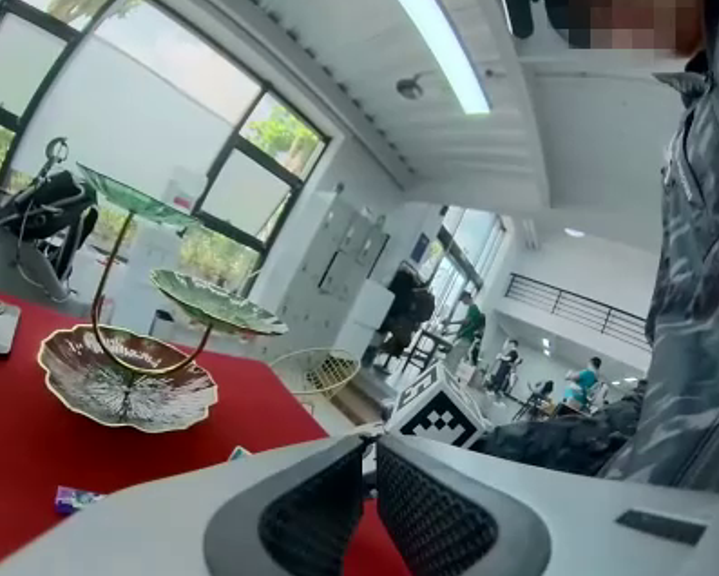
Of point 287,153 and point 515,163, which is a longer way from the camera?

It's point 287,153.

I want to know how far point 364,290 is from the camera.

The camera is 3.14 metres from point 364,290.

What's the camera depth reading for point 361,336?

That's 3.32 metres.

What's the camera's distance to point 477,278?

About 4.25 metres.

